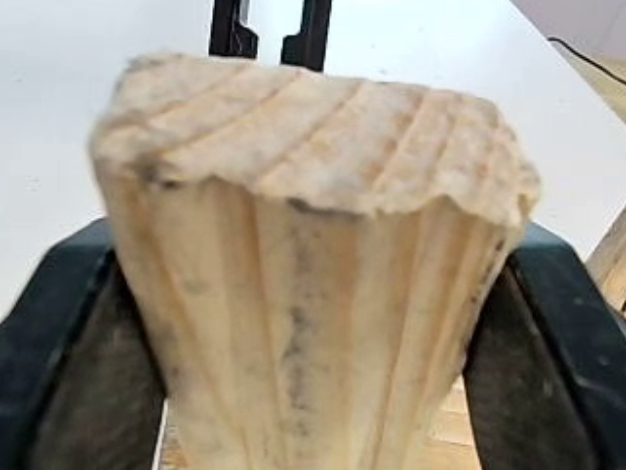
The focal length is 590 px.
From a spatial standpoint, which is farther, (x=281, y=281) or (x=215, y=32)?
(x=215, y=32)

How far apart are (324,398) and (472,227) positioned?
3.2 centimetres

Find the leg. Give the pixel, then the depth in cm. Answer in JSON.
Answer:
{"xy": [311, 176], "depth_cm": 6.2}

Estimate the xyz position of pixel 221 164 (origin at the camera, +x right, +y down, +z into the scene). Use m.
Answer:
(-0.010, -0.007, 0.061)

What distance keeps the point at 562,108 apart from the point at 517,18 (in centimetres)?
24.9

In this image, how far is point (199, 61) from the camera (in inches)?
3.05

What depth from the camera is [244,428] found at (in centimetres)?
8.7

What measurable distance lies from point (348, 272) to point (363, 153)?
0.53 inches

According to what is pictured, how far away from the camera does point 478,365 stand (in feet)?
0.261

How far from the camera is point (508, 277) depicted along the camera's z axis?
0.071 meters

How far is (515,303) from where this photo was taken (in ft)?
0.225

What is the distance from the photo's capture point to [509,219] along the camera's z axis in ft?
0.213

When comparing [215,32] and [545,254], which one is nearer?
[545,254]

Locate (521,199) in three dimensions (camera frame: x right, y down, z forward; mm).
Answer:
(23, -4, 66)

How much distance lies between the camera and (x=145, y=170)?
60 millimetres

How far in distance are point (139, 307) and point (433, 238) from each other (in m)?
0.036

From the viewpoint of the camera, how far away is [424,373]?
79mm
